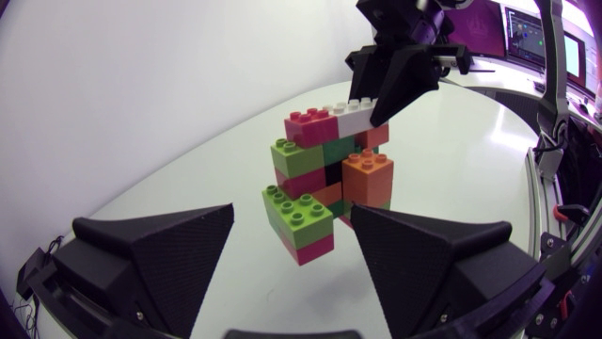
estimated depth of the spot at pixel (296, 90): 91 cm.
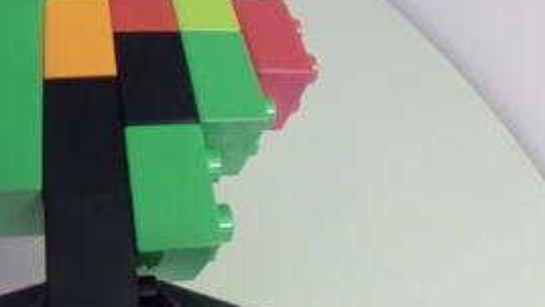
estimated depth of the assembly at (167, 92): 12 cm.
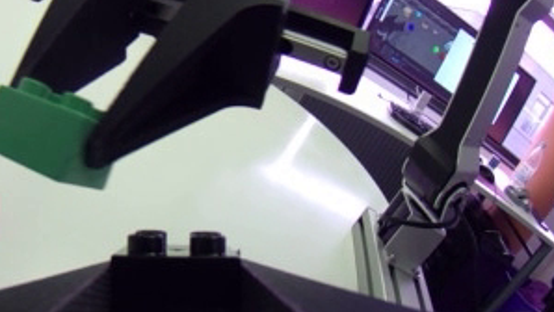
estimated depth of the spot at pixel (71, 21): 13 cm.
